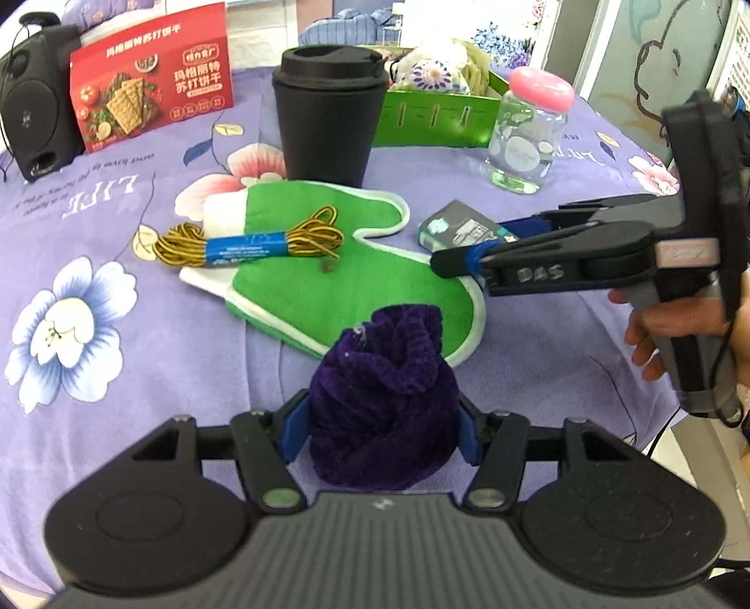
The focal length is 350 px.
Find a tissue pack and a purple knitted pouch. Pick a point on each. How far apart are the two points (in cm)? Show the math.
Tissue pack: at (457, 227), depth ≈ 23.5 cm
Purple knitted pouch: at (382, 398), depth ≈ 12.0 cm
Difference across the image ≈ 10.2 cm
Depth difference = 23.5 − 12.0 = 11.5 cm
Straight-line distance = √(difference across the image² + depth difference²) = √(10.2² + 11.5²) = 15.4 cm
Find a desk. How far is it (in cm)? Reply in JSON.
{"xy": [94, 412], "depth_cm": 14.4}
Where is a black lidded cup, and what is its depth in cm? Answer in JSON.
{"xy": [331, 113], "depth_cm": 20.3}
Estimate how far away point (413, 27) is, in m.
0.454
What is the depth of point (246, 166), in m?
0.295
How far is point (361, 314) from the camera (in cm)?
19.5
